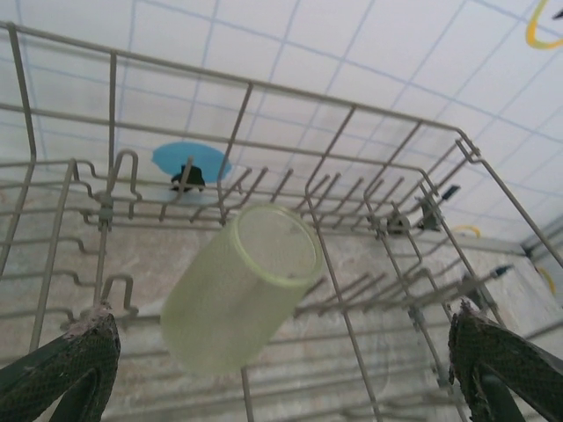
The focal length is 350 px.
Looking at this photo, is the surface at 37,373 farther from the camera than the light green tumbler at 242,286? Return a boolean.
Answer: False
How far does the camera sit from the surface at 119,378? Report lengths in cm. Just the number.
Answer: 26.4
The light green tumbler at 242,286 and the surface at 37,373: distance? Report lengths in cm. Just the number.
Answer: 12.0
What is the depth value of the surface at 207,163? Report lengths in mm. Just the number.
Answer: 407
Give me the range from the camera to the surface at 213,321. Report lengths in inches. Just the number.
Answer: 7.9
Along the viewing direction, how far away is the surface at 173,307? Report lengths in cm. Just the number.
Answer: 23.0
